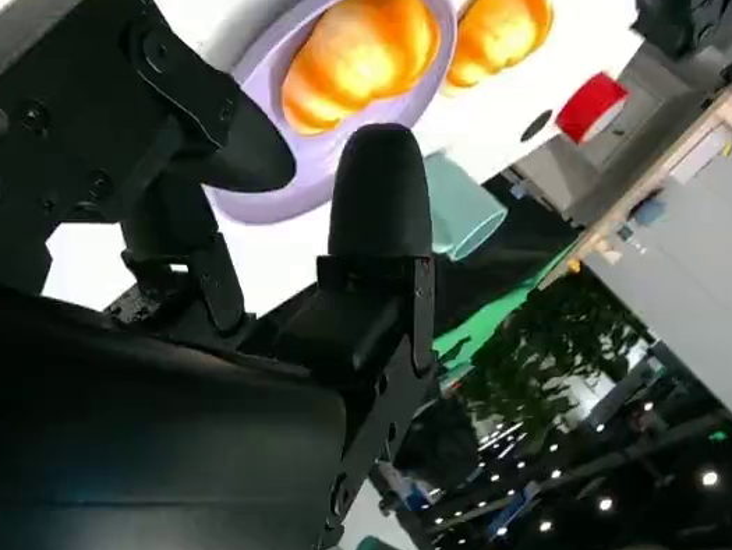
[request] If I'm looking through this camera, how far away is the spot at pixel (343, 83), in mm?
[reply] 302 mm
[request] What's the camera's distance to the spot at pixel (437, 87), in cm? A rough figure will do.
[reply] 40 cm
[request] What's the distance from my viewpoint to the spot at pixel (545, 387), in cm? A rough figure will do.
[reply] 454 cm
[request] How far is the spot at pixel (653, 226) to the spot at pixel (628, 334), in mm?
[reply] 2121 mm
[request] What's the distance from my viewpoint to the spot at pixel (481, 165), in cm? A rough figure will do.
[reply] 72 cm
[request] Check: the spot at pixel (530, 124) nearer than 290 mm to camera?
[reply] no
